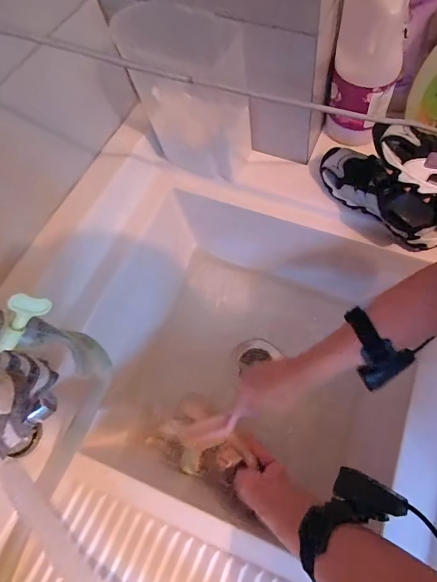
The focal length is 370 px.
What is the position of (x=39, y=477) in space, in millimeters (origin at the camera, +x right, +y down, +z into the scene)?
(-211, 230, 499)

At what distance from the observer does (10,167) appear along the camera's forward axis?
0.55 metres

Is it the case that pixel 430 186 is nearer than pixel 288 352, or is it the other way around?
pixel 430 186

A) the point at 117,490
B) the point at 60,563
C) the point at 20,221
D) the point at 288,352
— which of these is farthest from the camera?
the point at 288,352

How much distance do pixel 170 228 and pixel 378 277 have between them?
1.253 ft

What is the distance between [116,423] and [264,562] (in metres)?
0.32

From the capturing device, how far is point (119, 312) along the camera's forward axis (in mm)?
674

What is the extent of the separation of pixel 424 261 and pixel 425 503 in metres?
0.33

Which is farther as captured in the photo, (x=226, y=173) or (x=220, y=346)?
(x=220, y=346)

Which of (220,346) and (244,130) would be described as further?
(220,346)

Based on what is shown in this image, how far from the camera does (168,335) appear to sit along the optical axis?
0.70 m

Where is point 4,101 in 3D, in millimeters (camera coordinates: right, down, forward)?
(-257, -237, 503)

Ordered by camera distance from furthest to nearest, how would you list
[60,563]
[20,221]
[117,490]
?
[20,221], [117,490], [60,563]

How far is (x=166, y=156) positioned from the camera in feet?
2.10

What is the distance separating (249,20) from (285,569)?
0.65 metres

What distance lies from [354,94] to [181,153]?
0.29 metres

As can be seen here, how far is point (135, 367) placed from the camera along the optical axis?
0.67 metres

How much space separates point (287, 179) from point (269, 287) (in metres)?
0.22

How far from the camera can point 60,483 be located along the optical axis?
0.49m

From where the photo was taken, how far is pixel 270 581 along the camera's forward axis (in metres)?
0.40

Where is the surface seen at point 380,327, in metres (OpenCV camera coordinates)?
(0.203, 0.045, 0.427)

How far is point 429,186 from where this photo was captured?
1.397ft

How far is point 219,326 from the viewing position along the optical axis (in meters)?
0.72
